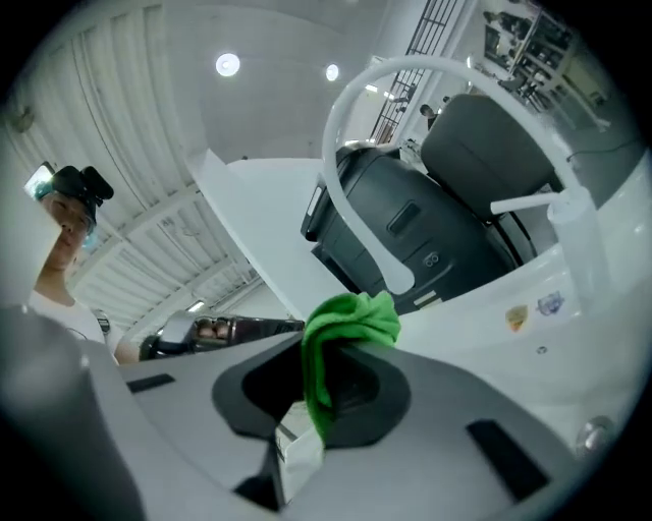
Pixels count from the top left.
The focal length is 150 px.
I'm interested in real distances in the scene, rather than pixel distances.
- What distance separates point (222, 238) from point (355, 273)?
- 223 cm
- How far into the scene is point (356, 121), counting from the camera?
- 415 cm
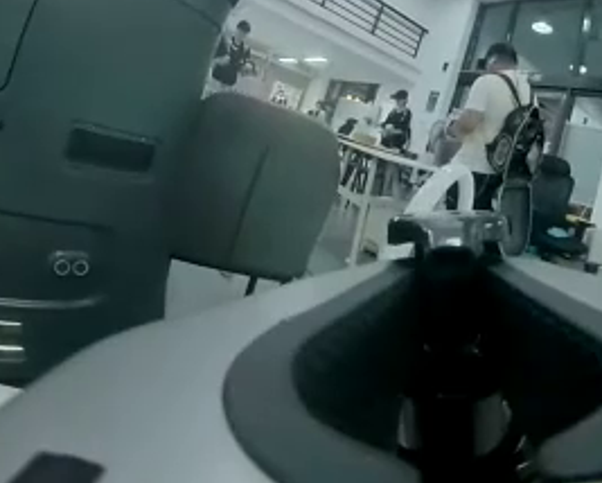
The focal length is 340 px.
- What distance separates point (199, 113) from point (328, 177)?
- 31 cm
- How far into the scene is point (235, 217), counting from the camera?
- 81 cm
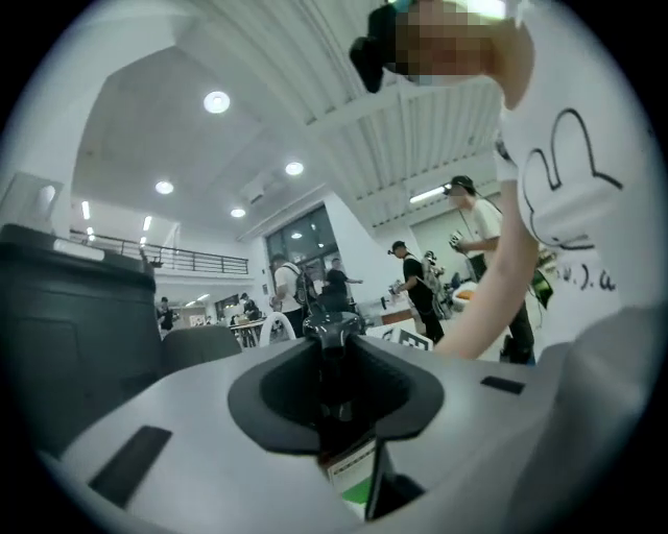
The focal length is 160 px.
- What distance separates point (252, 224) from point (462, 226)?
- 754 cm
- How far into the scene is point (252, 224), counting from the camera?
- 602 cm
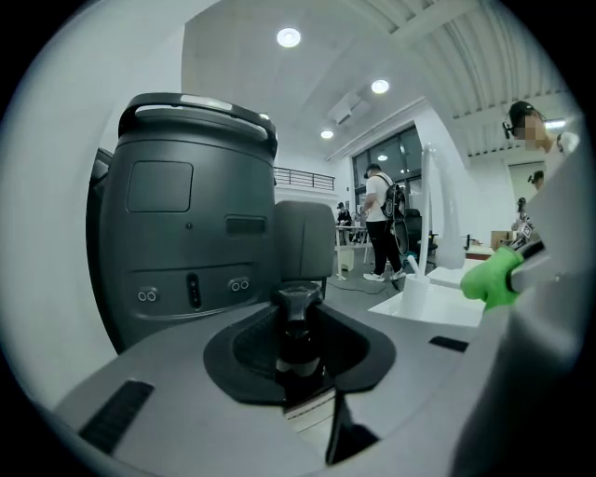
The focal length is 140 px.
- What distance separates point (327, 183) from point (286, 131)?
- 284 cm
- How far into the scene is point (214, 219), counting from the camera?
- 31 cm
